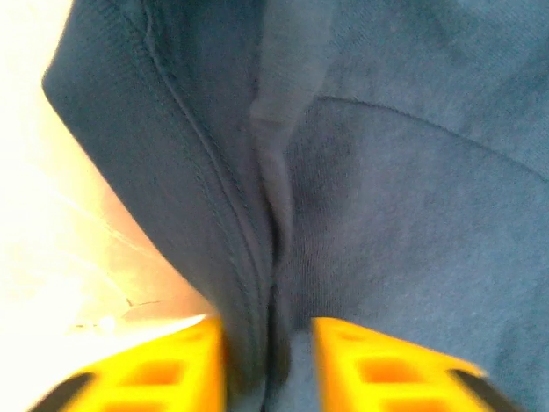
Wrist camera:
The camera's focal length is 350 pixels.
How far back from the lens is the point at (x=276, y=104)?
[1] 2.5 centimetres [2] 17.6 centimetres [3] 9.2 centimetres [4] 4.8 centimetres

3

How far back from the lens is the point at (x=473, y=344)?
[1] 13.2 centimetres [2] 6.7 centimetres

1

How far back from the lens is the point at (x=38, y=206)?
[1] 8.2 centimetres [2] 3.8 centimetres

1

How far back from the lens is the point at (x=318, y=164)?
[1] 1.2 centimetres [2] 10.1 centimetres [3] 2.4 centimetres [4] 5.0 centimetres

2

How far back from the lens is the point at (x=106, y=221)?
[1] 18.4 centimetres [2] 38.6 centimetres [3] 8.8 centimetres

3

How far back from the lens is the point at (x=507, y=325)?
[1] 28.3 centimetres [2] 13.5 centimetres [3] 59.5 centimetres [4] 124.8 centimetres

2

